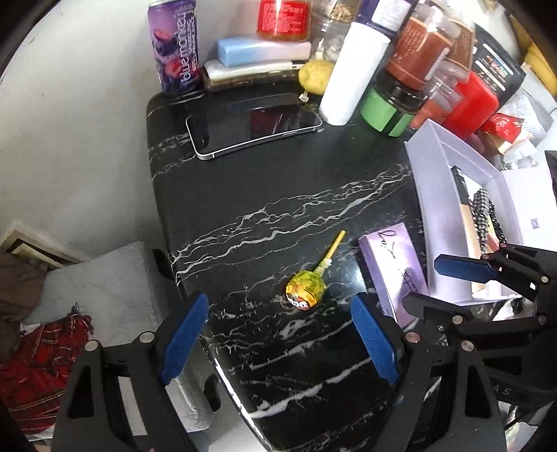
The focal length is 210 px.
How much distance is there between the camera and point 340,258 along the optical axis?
17.5 cm

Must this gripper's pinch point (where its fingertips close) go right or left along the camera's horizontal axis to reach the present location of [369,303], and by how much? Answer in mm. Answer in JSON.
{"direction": "right", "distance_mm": 48}

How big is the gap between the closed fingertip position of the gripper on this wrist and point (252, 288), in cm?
3.3

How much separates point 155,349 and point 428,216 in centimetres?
26.2

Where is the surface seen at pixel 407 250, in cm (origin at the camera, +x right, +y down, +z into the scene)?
(11.9, 1.4, 17.0)

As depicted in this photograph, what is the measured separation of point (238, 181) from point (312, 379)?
180mm

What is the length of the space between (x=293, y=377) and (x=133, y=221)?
54.1 cm

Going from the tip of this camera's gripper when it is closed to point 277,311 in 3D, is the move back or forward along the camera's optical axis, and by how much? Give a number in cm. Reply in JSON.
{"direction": "forward", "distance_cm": 2.4}

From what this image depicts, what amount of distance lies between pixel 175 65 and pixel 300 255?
0.845 ft

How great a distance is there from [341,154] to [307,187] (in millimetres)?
64

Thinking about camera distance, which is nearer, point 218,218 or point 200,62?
point 218,218

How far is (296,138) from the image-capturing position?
21.3 cm

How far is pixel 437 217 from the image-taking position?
181 mm

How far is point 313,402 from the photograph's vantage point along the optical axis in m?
0.132

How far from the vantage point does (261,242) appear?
0.170 m

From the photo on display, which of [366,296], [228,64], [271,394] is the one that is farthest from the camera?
[228,64]

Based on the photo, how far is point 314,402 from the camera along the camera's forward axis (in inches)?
5.18

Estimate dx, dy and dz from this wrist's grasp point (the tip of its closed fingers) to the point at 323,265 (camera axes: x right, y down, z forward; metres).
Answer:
(0.035, -0.012, 0.029)

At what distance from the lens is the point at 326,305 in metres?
0.160

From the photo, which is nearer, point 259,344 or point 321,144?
point 259,344

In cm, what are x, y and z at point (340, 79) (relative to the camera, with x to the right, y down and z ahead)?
(6.6, -16.3, 17.1)

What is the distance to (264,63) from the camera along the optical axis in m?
0.210

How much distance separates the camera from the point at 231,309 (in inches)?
5.89

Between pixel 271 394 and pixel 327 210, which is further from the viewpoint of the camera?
pixel 327 210

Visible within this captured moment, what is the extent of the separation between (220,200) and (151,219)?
0.449 meters

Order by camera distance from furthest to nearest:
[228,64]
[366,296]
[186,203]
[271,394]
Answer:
1. [228,64]
2. [186,203]
3. [271,394]
4. [366,296]

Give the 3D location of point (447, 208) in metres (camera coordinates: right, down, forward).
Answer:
(0.174, -0.028, 0.166)
